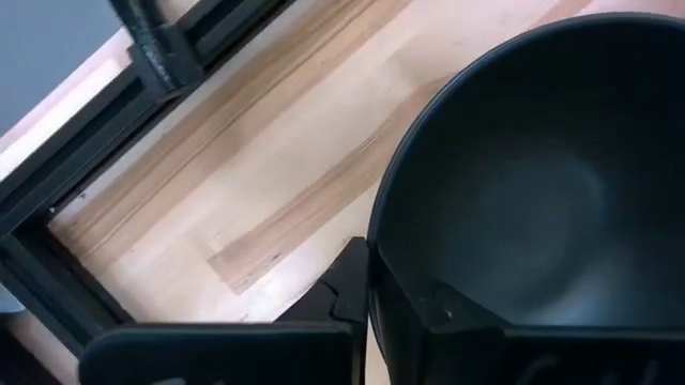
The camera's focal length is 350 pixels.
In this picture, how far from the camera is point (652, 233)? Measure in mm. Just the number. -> 147
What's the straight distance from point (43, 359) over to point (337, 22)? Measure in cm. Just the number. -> 22.3
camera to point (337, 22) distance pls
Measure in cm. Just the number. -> 17.2
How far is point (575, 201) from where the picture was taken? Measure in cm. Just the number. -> 15.3
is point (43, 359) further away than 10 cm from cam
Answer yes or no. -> Yes
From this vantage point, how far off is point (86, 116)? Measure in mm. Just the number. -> 157
